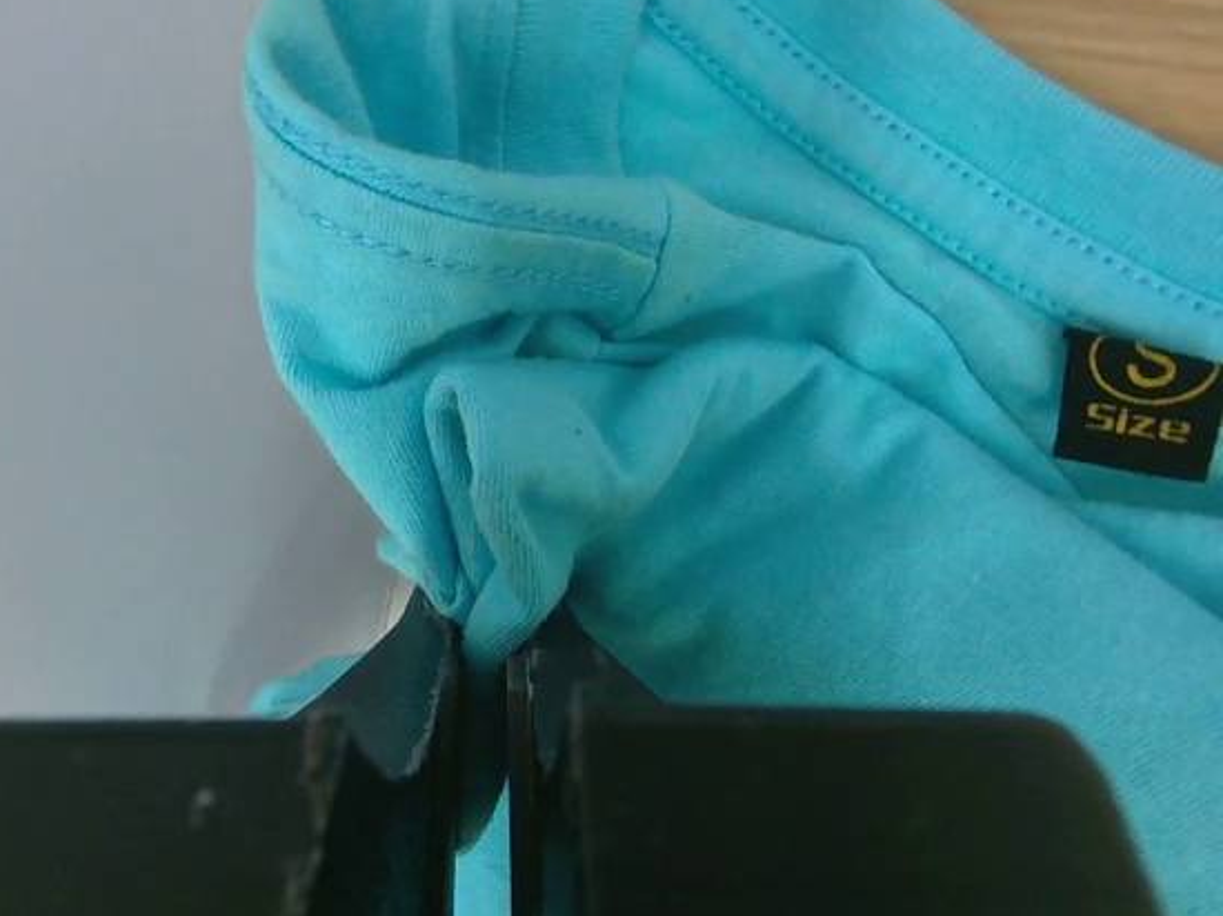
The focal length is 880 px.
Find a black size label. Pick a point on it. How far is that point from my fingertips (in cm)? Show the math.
Where the fingertips would meet: at (493, 574), depth: about 14.9 cm
Black size label: at (1139, 401), depth: about 10.8 cm
Forward = object depth - fingertip depth = 10.8 - 14.9 = -4.1 cm
Right of the fingertips: about 8.2 cm
Down from the fingertips: about -2.6 cm
Straight-line distance = sqrt(forward^2 + right^2 + down^2) = sqrt((-4.1)^2 + 8.2^2 + (-2.6)^2) = 9.5 cm
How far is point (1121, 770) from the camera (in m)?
0.105
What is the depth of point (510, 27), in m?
0.117
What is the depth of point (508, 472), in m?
0.104
